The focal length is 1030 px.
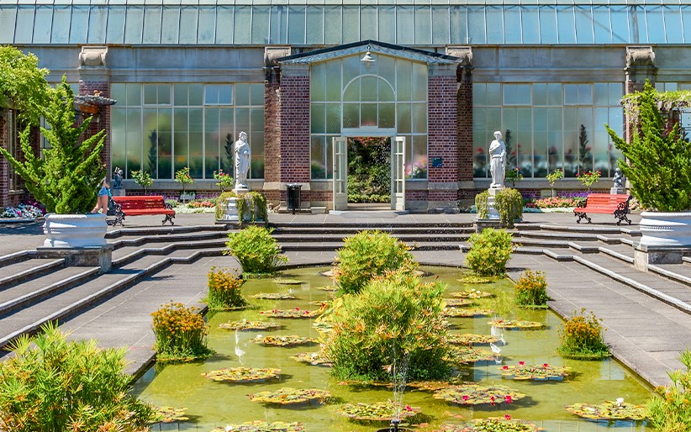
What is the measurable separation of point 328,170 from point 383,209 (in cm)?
255

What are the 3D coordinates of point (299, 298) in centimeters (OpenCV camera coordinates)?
(-80, 144, 1813)

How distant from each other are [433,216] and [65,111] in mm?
16071

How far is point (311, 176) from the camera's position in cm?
3610

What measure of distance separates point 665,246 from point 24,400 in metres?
15.4

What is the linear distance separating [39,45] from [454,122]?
16.0m

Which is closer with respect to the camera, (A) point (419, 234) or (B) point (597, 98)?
(A) point (419, 234)

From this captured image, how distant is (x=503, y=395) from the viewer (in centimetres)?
1037

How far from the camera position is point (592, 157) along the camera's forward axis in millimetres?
38081

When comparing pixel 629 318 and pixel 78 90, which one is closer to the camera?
pixel 629 318

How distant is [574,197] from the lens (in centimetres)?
3738

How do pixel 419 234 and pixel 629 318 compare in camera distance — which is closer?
pixel 629 318

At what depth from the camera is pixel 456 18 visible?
3889 cm

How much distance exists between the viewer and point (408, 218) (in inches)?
1271

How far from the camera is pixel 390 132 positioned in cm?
3623

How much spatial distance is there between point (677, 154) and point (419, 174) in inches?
637

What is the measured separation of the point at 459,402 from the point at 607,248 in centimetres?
1528

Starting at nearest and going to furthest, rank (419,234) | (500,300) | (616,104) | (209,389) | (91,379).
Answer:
1. (91,379)
2. (209,389)
3. (500,300)
4. (419,234)
5. (616,104)

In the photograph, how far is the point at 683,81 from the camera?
3793 centimetres

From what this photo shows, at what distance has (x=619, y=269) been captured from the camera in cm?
2099

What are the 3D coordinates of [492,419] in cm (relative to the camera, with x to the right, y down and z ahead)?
(134, 185, 944)

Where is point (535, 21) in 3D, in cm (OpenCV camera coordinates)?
(728, -743, 3874)

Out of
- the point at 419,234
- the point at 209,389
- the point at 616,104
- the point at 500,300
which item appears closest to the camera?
the point at 209,389
